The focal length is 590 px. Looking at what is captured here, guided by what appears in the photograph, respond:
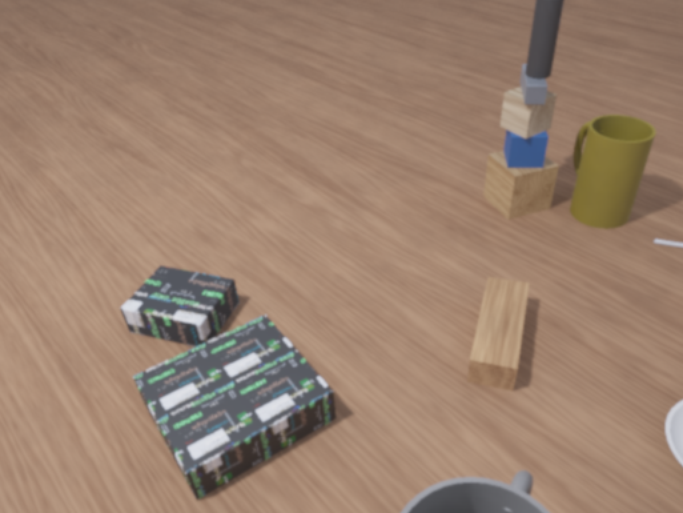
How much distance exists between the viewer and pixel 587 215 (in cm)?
66.8

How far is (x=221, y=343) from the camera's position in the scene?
19.85 inches

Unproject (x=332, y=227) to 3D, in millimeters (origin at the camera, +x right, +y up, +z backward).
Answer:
(-11, 33, -698)

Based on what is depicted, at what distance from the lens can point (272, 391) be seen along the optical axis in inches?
18.07

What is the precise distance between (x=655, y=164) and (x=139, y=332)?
673mm

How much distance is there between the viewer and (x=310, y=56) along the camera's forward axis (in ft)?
3.82

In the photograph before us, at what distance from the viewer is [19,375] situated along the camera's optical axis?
0.54m

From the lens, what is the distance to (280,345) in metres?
0.50

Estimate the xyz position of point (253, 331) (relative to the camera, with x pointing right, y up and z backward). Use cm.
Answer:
(-7.6, -6.5, -51.4)

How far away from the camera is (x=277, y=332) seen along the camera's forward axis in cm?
51.1

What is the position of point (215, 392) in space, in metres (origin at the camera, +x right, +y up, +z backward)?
(-0.099, -0.107, -0.461)

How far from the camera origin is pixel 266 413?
442mm

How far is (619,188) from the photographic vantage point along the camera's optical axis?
0.64 m
